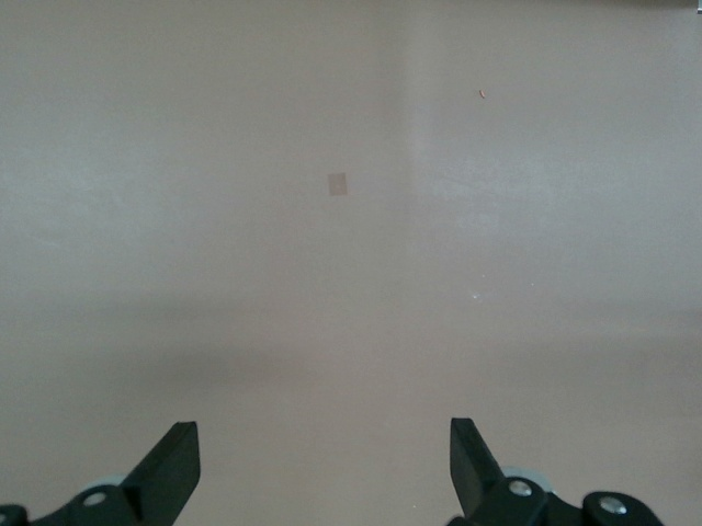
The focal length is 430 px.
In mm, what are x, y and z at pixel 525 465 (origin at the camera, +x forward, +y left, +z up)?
(615, -250, -288)

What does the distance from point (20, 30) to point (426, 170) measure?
21.71 inches

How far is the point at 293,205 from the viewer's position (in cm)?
57.2

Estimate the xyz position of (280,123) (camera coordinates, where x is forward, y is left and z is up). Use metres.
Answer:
(0.562, 0.098, 0.192)

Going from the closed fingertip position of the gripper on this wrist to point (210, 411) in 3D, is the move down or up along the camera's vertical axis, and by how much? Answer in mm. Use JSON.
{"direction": "down", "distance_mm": 139}

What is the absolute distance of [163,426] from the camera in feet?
1.940

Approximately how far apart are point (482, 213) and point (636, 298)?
0.257 metres

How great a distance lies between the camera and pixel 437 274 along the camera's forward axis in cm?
58.7

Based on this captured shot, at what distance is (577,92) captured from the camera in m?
0.573

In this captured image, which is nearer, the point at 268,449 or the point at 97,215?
the point at 97,215

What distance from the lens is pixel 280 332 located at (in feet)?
1.923

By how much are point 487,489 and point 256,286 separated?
49.7cm

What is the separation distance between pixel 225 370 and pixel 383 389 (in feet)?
0.727

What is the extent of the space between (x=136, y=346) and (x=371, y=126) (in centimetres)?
43.8

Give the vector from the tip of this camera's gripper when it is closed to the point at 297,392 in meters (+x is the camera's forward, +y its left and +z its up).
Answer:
(0.430, 0.069, -0.113)

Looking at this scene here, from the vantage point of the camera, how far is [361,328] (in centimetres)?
59.0

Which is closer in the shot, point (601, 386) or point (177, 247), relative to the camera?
point (177, 247)

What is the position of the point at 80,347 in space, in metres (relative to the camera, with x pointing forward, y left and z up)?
(0.577, 0.375, -0.110)

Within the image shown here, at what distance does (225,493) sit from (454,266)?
45.8 cm

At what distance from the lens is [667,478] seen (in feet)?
2.045

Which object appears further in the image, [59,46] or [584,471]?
[584,471]

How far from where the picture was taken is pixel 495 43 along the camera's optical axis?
1.849 ft

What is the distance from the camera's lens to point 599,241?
591 mm

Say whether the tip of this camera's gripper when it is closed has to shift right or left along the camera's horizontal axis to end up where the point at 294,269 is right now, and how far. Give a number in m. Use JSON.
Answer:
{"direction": "left", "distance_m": 0.071}

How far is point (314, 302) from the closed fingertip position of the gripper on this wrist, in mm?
423
